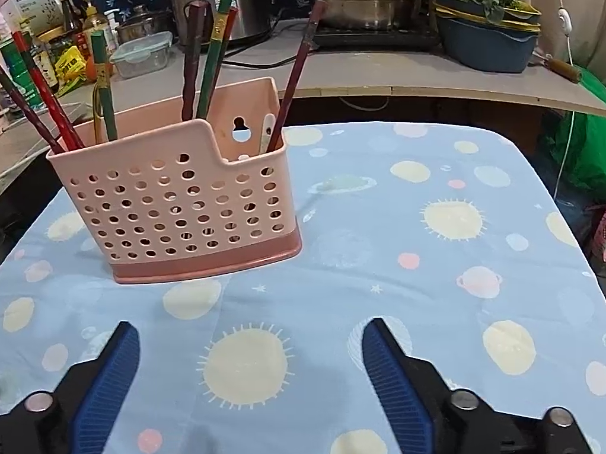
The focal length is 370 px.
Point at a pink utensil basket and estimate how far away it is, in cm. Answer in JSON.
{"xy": [167, 211], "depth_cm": 28.6}
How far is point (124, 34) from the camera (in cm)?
94.9
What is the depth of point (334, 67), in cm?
61.9
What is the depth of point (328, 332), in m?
0.262
